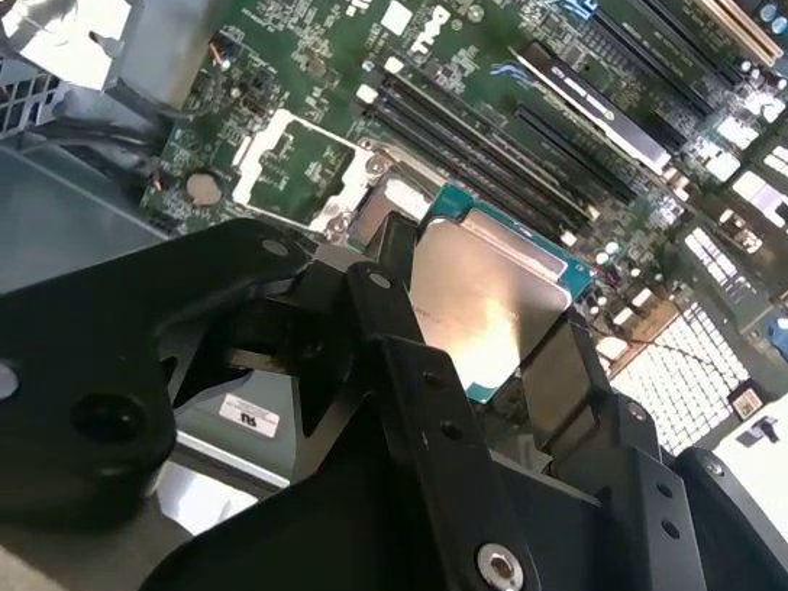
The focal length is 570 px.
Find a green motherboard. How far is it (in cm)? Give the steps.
Pixel: (365, 71)
Endpoints: (195, 86), (755, 116)
Span in the image = √((755 - 195)² + (116 - 86)²) = 561 px
Real span ≈ 31.7 cm
Distance from the camera = focal length × real span / span in the image = 570 × 31.7 / 561 = 32.2 cm
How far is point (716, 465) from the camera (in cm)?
11.2
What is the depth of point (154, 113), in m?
0.340
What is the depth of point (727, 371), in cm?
29.3
